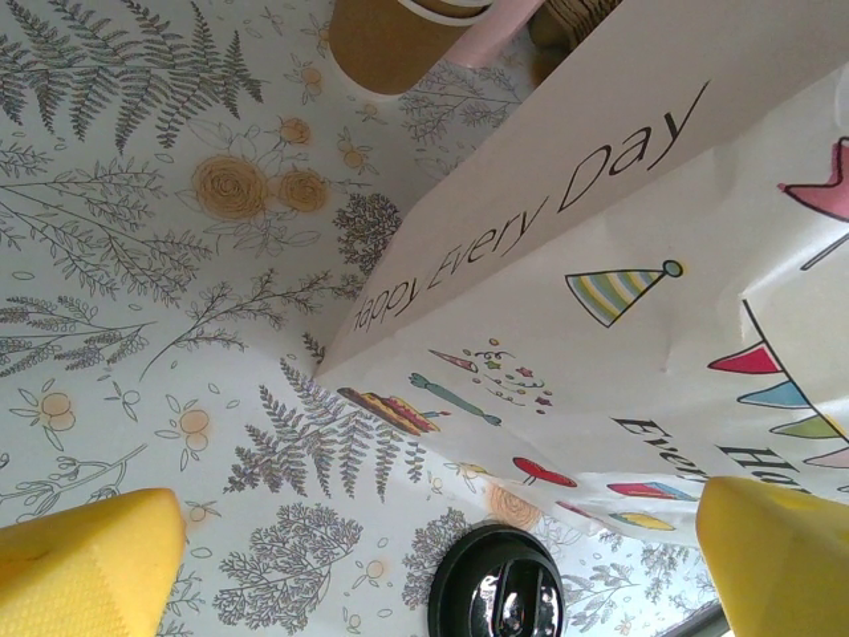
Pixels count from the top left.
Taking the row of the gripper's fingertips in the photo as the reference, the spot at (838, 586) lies below it.
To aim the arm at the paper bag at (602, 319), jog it 0.039 m right and 0.018 m up.
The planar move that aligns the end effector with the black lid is 0.035 m right and 0.181 m down.
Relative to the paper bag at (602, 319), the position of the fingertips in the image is lower.
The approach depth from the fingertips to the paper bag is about 0.041 m.
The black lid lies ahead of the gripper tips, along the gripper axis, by 0.122 m.
